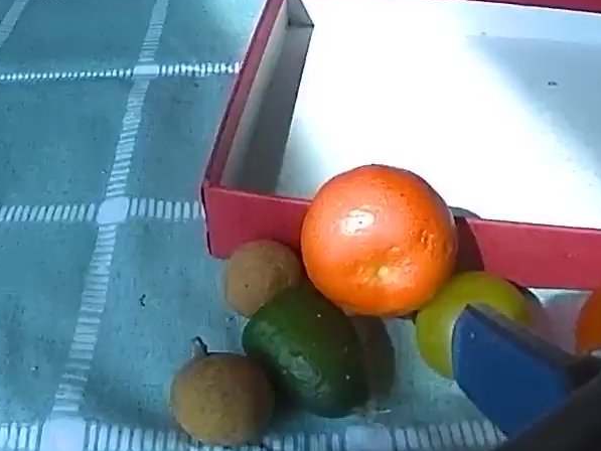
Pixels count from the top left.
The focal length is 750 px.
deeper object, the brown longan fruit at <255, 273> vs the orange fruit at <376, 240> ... The brown longan fruit
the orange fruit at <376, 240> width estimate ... 44 mm
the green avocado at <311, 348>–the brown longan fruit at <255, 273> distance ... 38 mm
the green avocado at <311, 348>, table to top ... 28 mm
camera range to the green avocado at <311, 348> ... 203 mm
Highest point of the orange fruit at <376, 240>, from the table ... 60 mm
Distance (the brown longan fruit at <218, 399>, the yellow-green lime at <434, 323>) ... 67 mm
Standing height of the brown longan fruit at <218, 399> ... 25 mm
